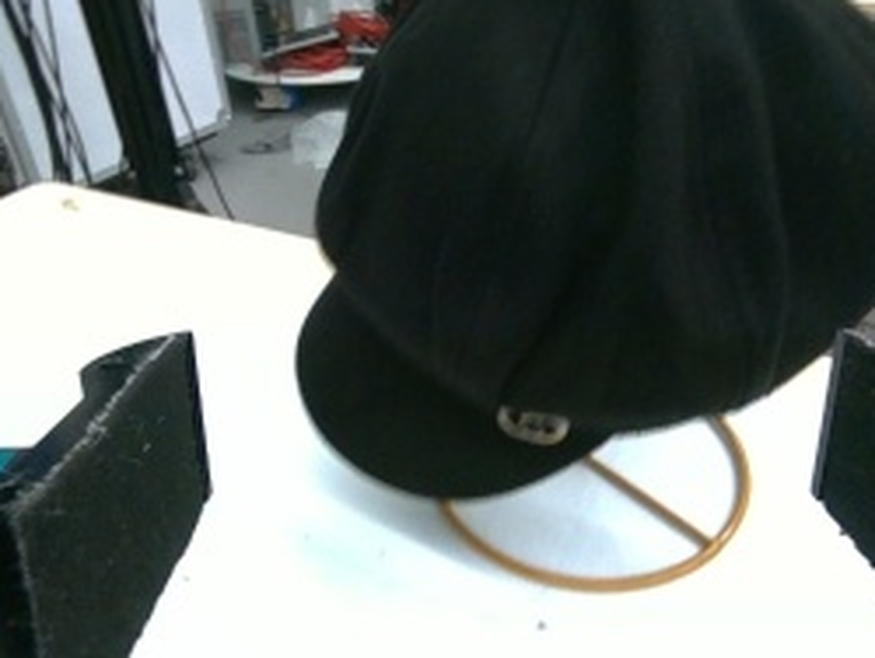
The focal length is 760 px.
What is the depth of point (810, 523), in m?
0.342
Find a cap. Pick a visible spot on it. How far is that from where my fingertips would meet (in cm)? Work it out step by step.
Where the fingertips would meet: pixel (489, 376), depth ≈ 11.2 cm
Cap: pixel (624, 176), depth ≈ 20.7 cm
Forward = object depth − fingertip depth = 20.7 − 11.2 = 9.5 cm
Right of the fingertips ≈ 4.4 cm
Down from the fingertips ≈ -4.9 cm
Straight-line distance = √(forward² + right² + down²) = √(9.5² + 4.4² + (-4.9)²) = 11.6 cm
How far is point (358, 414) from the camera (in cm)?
30.6
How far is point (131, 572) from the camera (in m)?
0.079
